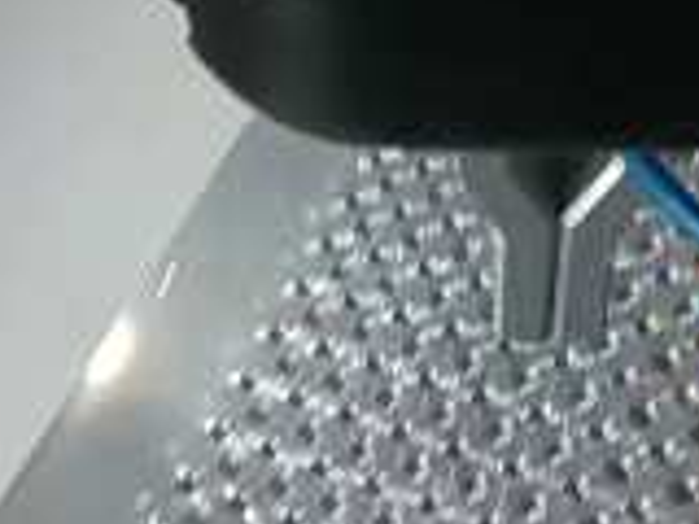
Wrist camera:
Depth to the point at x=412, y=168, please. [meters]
0.482
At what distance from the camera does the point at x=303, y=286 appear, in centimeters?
46.7
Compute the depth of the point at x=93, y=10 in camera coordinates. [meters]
1.663
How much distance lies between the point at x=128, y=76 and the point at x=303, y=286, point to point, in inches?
46.0
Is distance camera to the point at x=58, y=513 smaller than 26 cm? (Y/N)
N.
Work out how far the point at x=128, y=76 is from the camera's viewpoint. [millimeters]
1588
